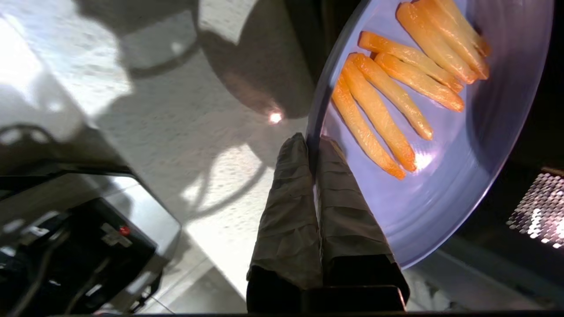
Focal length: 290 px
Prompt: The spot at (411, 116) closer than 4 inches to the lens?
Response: nope

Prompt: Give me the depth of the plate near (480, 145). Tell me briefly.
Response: Roughly 8.7 inches from the viewpoint.

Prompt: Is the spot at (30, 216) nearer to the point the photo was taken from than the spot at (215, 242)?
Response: nope

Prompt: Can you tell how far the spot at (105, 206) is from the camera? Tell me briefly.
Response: Depth: 31.0 inches.

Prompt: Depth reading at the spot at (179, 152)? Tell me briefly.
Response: 8.8 inches, roughly.

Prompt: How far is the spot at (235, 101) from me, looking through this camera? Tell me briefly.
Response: About 9.3 inches.

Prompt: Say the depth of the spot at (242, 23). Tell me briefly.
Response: Roughly 8.6 inches from the viewpoint.

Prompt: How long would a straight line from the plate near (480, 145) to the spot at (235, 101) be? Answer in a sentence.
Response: My estimate is 7.7 inches.

